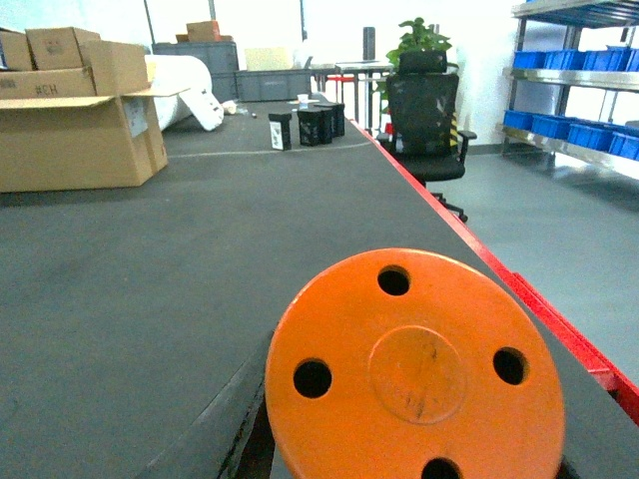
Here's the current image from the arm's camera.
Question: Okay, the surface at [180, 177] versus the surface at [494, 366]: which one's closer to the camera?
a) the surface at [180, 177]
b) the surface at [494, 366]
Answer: b)

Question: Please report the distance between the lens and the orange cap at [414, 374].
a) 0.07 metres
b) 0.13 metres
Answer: a)

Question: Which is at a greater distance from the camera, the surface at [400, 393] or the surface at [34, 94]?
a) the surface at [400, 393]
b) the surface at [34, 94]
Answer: b)

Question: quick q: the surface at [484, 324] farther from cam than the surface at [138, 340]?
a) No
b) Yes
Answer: a)

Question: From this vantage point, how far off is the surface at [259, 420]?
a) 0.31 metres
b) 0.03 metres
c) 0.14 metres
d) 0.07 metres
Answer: d)

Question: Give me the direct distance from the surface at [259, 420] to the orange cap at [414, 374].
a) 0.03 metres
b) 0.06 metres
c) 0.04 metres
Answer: a)

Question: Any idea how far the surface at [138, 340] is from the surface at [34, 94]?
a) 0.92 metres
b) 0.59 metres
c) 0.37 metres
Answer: a)

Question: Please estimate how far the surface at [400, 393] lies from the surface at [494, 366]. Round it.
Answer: 0.02 metres

